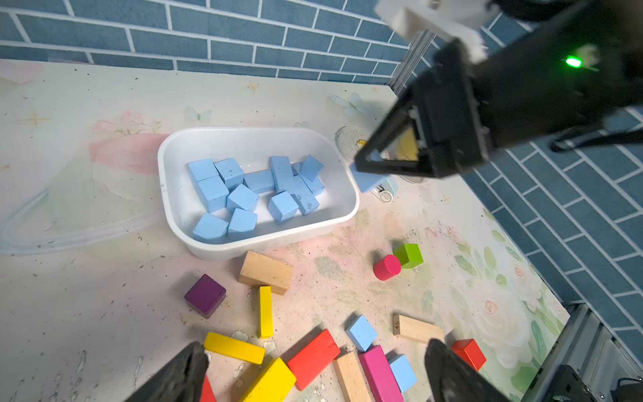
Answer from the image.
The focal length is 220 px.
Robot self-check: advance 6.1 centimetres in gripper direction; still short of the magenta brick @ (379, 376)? Yes
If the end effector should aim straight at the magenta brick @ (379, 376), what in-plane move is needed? 7.7 centimetres to the right, 19.1 centimetres down
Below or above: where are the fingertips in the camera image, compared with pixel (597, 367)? Above
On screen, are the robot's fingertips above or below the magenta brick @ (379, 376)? Above
